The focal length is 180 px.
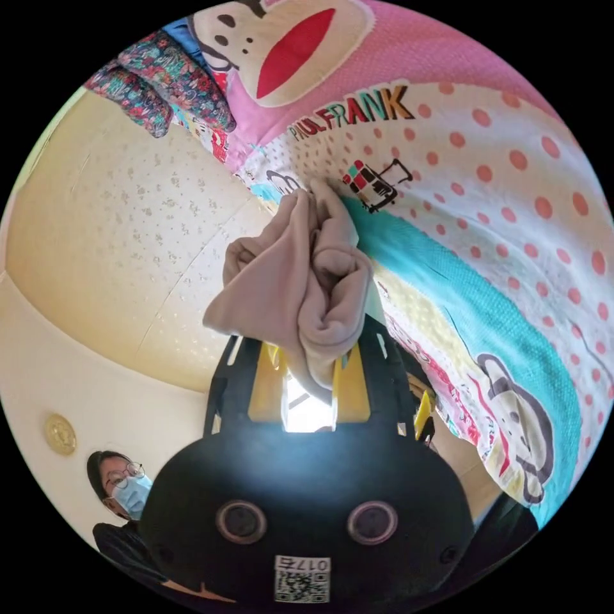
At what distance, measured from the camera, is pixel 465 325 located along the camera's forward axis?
0.460ft

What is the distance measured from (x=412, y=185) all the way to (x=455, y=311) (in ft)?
0.437

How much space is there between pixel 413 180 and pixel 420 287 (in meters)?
0.142

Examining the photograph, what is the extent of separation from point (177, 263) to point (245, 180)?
0.803 m

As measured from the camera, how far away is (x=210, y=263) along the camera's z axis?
1.253 meters

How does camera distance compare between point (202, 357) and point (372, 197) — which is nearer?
point (372, 197)

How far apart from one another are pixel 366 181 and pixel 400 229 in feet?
0.191

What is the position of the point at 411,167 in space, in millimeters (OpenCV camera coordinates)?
(68, -94, 79)

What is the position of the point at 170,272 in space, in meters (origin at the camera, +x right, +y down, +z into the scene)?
(-1.047, -0.320, 1.132)

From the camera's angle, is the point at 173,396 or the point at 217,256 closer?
the point at 217,256

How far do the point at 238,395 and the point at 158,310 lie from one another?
171.7 cm

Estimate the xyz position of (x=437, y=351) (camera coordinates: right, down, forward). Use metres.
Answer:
(0.250, 0.070, 0.280)

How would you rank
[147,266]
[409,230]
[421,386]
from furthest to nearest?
[147,266]
[421,386]
[409,230]

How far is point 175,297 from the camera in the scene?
49.83 inches

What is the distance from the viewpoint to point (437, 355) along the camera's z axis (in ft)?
0.988

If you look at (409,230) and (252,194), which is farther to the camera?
(252,194)

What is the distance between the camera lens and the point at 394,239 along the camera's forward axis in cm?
17.7

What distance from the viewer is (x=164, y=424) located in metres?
1.391

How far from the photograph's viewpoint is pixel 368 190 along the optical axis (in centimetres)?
14.8

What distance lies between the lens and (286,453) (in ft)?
0.149

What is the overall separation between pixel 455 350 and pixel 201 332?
1895 millimetres

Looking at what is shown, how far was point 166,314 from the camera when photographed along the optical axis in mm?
1312

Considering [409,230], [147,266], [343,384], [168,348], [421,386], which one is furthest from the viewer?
[168,348]
